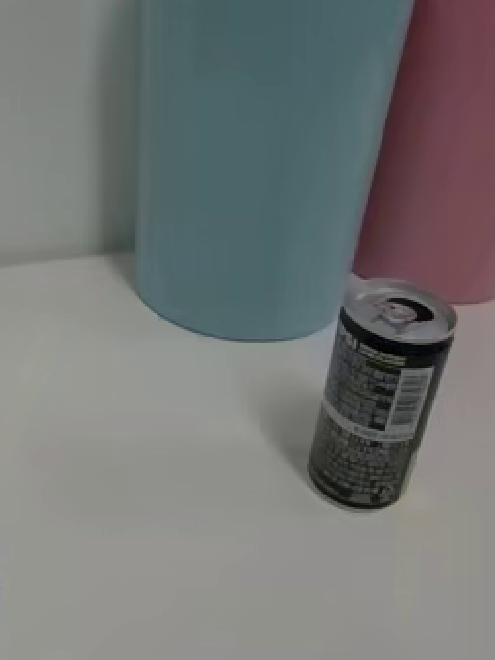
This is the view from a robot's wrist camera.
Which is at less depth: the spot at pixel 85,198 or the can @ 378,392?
The can @ 378,392, it seems.
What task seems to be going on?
It may be picking up or moving the small drink can, though no action is clearly visible.
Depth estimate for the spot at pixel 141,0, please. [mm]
Somewhere near 439 mm.
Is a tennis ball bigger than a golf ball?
Yes, a tennis ball is bigger than a golf ball.
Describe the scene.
A small dark drink can with printed text and a barcode stands on a plain white surface. Behind it are a large smooth teal cylinder-like object and a pink one beside it. A pale wall is visible in the background.
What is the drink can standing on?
The drink can is standing on a white surface.
